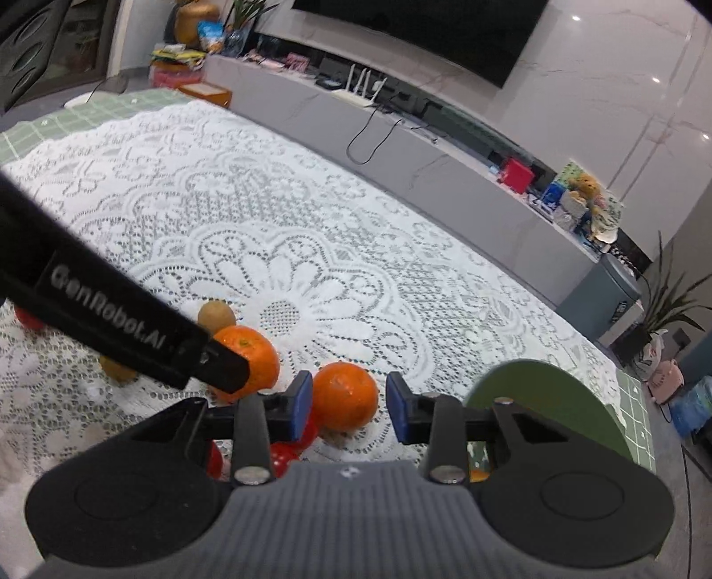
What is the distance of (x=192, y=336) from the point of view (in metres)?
0.082

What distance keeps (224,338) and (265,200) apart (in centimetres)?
22.1

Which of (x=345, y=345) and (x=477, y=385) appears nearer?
(x=477, y=385)

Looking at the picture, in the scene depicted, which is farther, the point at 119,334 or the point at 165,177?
the point at 165,177

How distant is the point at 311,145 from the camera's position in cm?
155.2

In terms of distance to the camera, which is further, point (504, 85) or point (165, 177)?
point (504, 85)

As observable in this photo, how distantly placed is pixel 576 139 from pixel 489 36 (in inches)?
24.91

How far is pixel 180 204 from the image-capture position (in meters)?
0.297

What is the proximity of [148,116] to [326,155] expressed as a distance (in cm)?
121.7

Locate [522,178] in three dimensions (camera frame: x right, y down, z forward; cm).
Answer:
(78.9, -56.0, 131.8)

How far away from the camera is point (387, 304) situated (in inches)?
12.14

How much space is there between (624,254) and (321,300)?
181.6 centimetres

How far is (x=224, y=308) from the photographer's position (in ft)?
0.684

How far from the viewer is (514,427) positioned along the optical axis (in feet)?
0.240

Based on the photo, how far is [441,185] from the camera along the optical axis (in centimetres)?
139.4

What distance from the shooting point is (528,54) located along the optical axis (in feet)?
3.495

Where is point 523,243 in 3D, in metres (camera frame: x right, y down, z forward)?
(0.782, -0.257, 1.354)

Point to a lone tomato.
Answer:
(29,319)

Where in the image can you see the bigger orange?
(254, 356)
